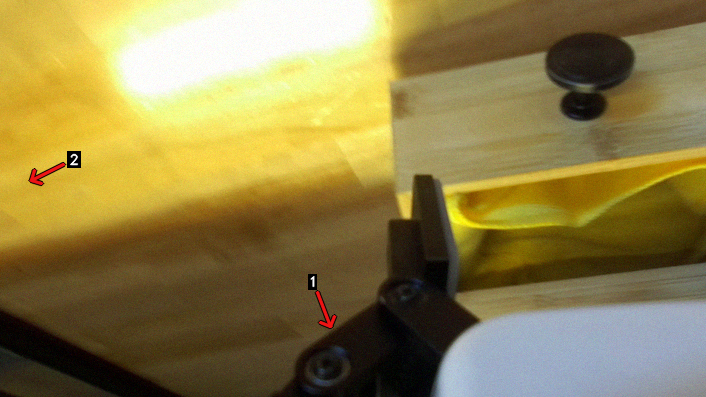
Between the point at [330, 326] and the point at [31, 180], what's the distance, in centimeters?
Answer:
roughly 26.6cm
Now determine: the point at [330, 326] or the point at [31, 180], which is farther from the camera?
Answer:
the point at [330, 326]
